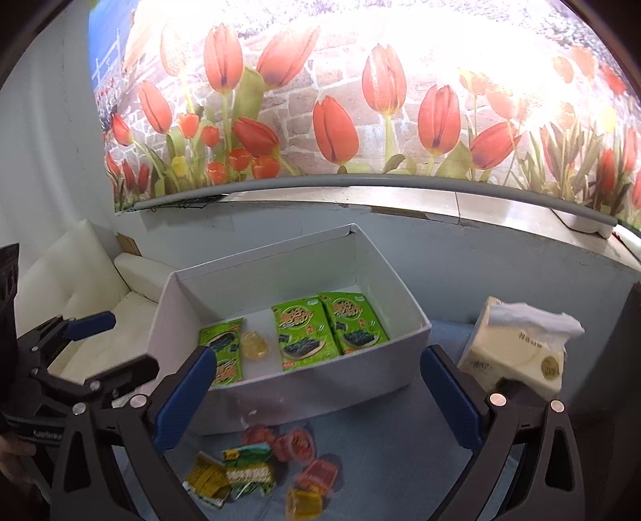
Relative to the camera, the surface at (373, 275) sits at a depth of 32.1cm.
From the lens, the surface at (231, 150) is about 36.4cm away.
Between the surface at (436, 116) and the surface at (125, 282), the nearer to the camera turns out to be the surface at (436, 116).
